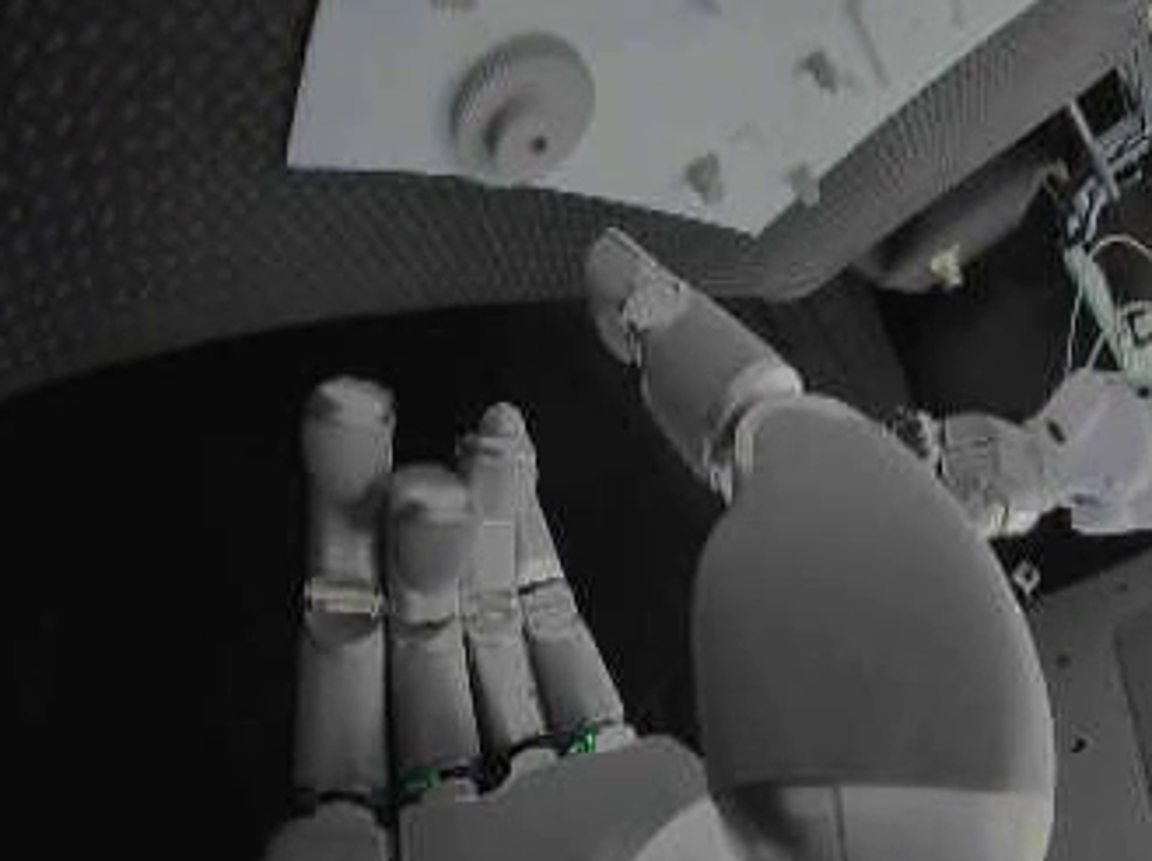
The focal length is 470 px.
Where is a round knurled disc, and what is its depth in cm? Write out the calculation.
Pixel: (526, 106)
Edges: (523, 40), (523, 180)
Size in the image = 180 − 40 = 140 px
Physical size ≈ 4.5 cm
Depth = focal length × physical size ÷ size in the image = 470 × 4.5 ÷ 140 = 15.1 cm
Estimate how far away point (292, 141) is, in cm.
12.3
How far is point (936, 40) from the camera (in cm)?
23.4
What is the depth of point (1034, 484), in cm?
30.4
